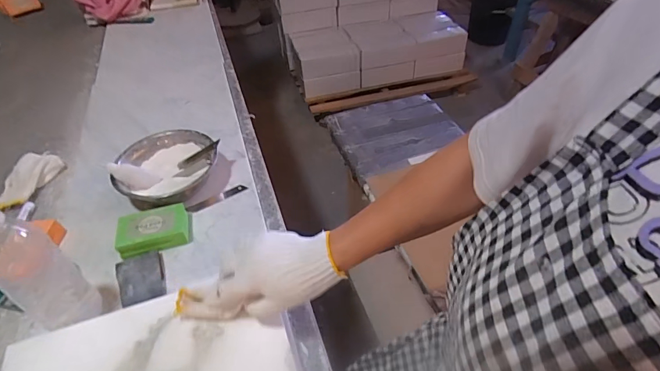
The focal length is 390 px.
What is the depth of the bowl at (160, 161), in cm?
66.0
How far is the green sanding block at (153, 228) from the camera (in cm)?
57.9
